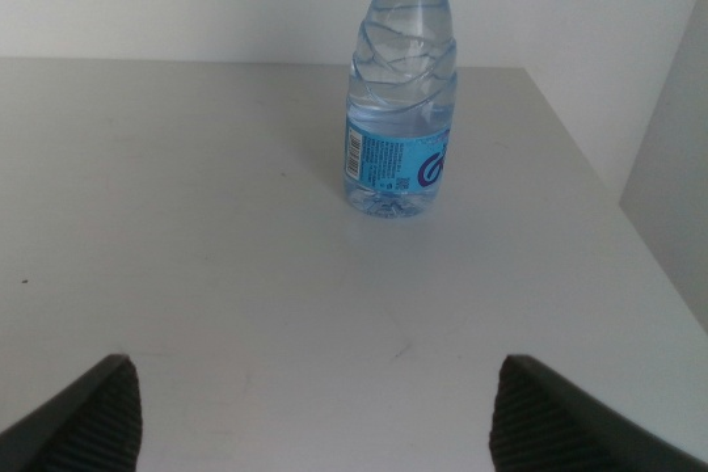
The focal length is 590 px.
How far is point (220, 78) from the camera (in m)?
0.59
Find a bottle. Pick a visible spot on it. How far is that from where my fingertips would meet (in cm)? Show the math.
Where the fingertips would meet: pixel (320, 393), depth ≈ 11.9 cm
Bottle: pixel (403, 76), depth ≈ 33.3 cm
Ahead = object depth - fingertip depth = 33.3 - 11.9 = 21.4 cm
Right of the fingertips ≈ 5.8 cm
Down from the fingertips ≈ -12.0 cm
Straight-line distance = sqrt(ahead^2 + right^2 + down^2) = sqrt(21.4^2 + 5.8^2 + (-12.0)^2) = 25.2 cm
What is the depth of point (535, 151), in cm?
47.3
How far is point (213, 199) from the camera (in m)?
0.42
